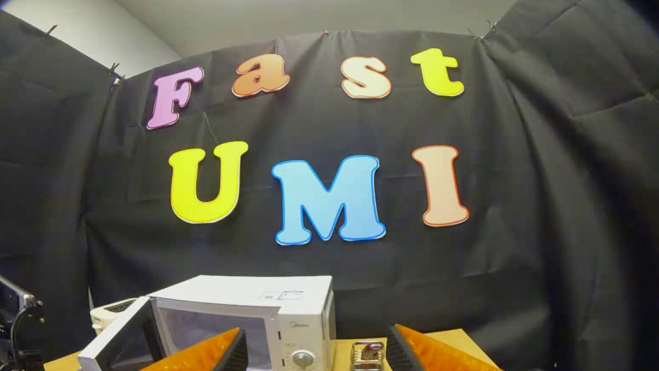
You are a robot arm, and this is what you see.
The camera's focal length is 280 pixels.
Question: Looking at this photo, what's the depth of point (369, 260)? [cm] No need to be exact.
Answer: 82 centimeters.

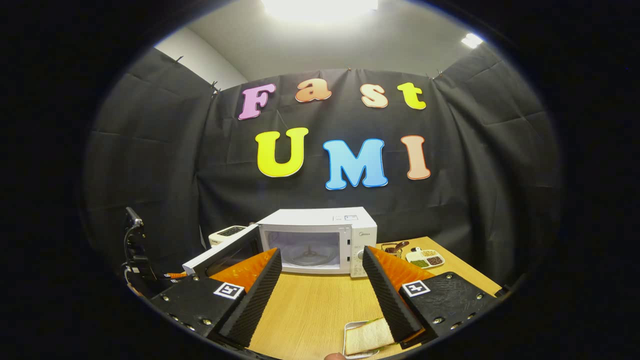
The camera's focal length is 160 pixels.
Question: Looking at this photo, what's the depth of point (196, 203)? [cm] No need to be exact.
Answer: 89 centimeters.

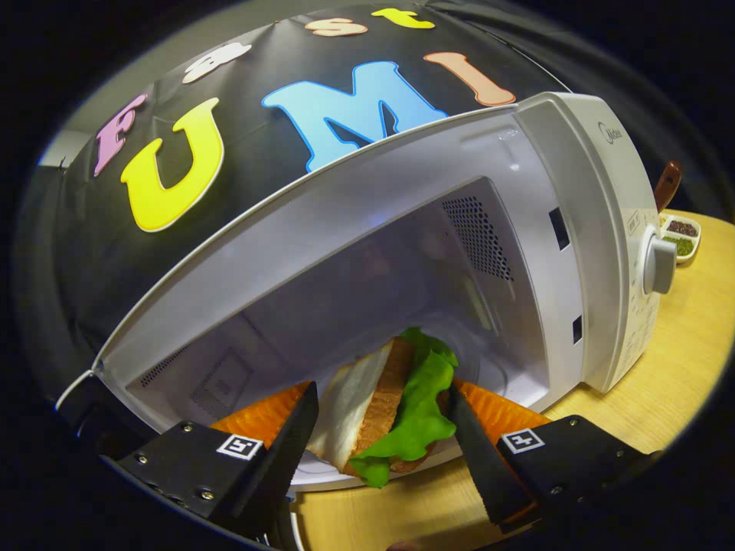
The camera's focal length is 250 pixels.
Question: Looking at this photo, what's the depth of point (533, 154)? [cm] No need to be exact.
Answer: 8 centimeters.

